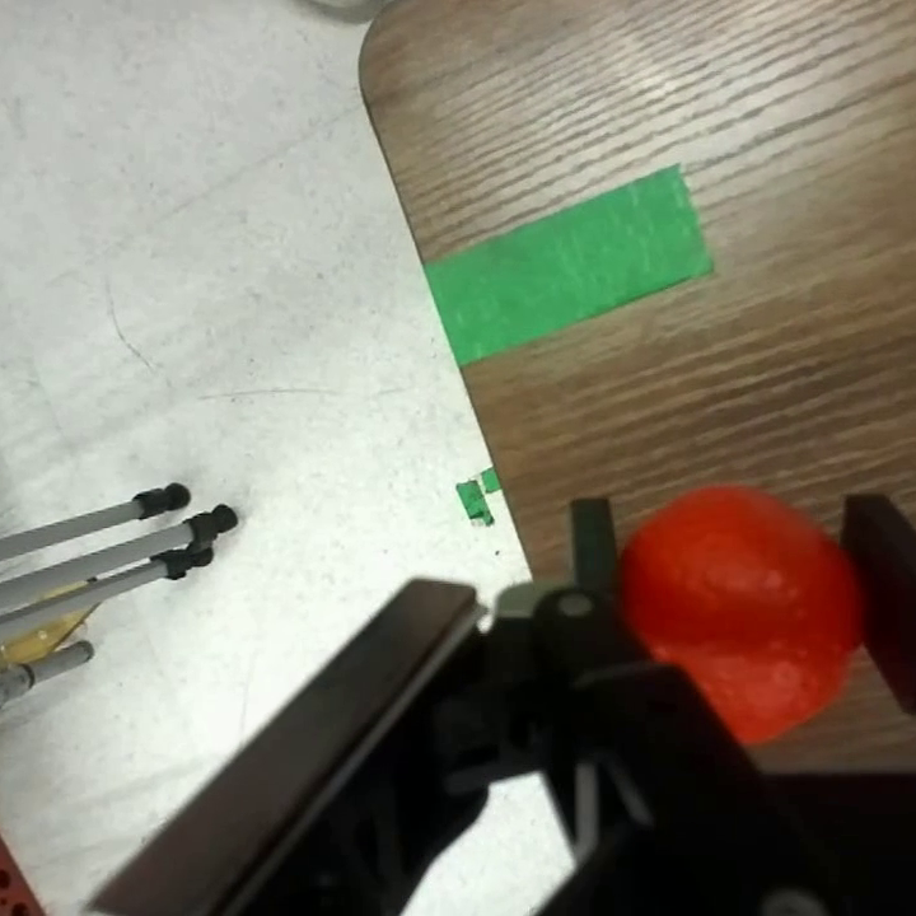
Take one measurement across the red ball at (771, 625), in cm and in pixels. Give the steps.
Actual span ≈ 4.1 cm
Edges: (658, 510), (839, 693)
Span in pixels = sqrt((839 - 658)^2 + (693 - 510)^2) = 257 px
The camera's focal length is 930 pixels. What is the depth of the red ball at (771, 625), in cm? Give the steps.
Depth = focal length * actual span / span in pixels = 930 * 4.1 / 257 = 14.8 cm
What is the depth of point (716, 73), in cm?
18.8
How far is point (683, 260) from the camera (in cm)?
19.2
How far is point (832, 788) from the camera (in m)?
0.093
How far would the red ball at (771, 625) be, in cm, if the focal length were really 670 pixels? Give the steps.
Depth = focal length * actual span / span in pixels = 670 * 4.1 / 257 = 10.7 cm
